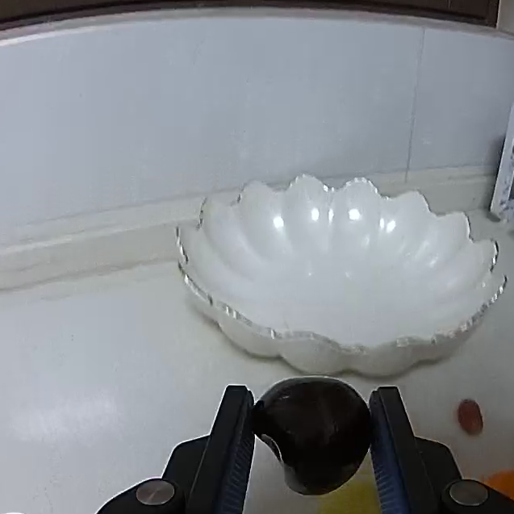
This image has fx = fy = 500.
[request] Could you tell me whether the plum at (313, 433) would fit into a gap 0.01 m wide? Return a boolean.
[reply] False
